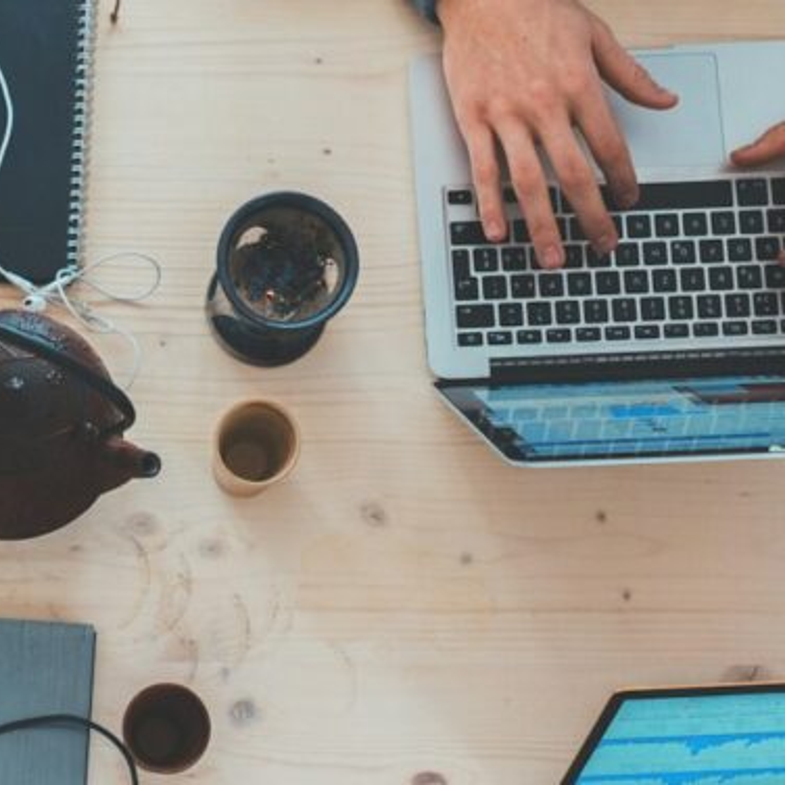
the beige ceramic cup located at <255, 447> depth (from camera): 120 cm
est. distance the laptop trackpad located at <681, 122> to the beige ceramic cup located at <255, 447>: 36 cm
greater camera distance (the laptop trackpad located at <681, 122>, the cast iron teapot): the laptop trackpad
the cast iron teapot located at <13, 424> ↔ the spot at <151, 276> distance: 23 cm
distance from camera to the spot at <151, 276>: 123 cm
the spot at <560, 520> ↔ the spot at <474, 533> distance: 6 cm
